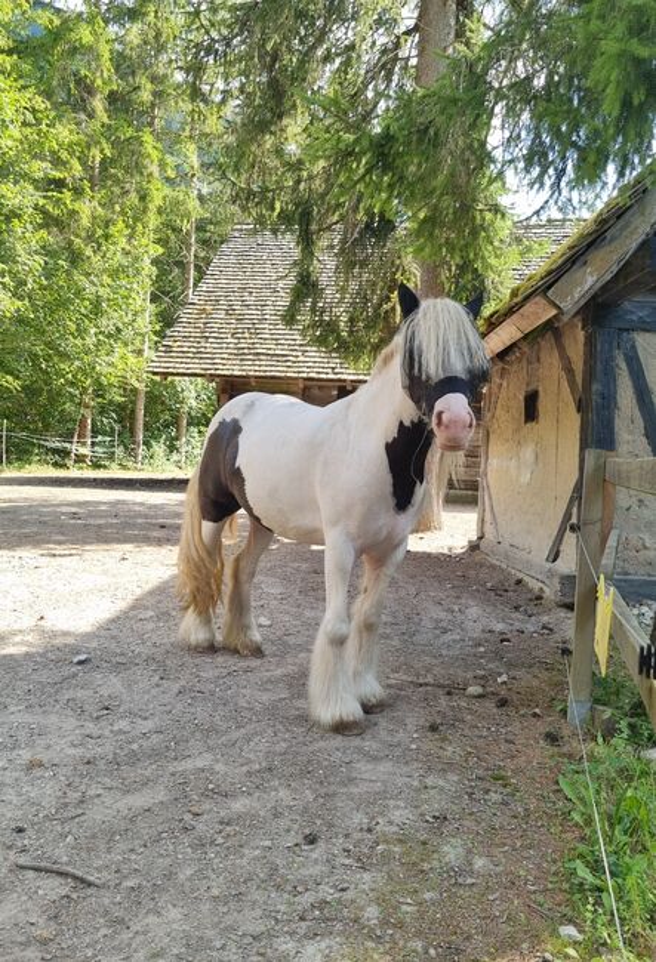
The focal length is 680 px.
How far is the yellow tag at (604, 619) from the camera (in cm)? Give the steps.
Edge pixels: (605, 581), (600, 674)
True span ≈ 34.2 cm
Apparent span = √((605 - 600)² + (674 - 581)²) = 93 px
Distance from the camera = focal length · true span / apparent span = 680 · 34.2 / 93 = 250.1 cm
